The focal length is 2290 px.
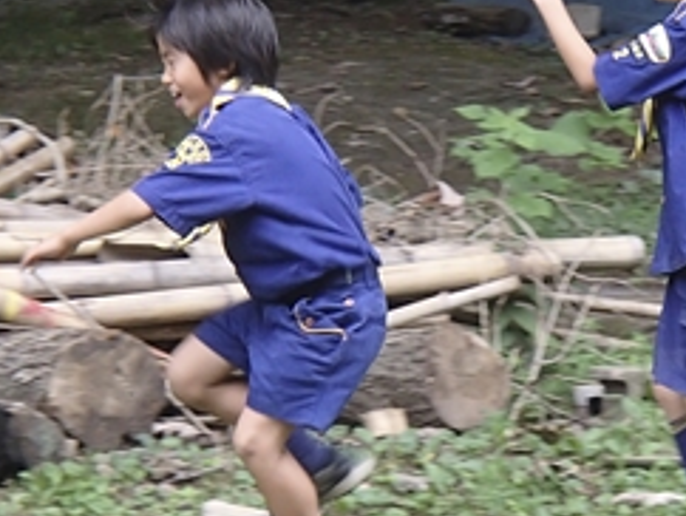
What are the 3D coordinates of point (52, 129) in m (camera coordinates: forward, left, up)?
(11.42, 1.45, 0.64)

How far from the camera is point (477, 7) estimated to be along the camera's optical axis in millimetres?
14089

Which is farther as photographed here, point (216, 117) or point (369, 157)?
point (369, 157)

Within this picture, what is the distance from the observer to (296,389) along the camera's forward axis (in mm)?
5302

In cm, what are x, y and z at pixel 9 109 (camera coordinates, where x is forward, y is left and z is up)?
(1189, 173, 77)

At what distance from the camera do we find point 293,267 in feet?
17.3

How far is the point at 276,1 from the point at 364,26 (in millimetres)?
941

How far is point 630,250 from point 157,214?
2.95m

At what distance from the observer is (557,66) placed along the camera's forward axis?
42.7 ft

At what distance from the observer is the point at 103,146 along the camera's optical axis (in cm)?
894

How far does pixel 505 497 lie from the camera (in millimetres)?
6420

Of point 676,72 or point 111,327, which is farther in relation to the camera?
point 111,327

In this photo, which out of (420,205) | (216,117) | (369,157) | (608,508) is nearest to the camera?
(216,117)

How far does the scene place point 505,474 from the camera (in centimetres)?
659

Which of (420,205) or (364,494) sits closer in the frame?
(364,494)

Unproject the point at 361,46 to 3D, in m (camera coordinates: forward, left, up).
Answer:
(13.64, -0.11, 1.26)

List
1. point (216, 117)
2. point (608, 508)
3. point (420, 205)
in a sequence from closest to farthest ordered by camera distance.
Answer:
1. point (216, 117)
2. point (608, 508)
3. point (420, 205)

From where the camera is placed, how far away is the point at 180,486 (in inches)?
259

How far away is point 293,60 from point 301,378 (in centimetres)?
793

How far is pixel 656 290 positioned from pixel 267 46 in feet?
12.0

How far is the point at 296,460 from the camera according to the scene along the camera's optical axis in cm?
558

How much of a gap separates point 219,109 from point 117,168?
3577mm

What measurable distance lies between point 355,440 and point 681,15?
197 cm
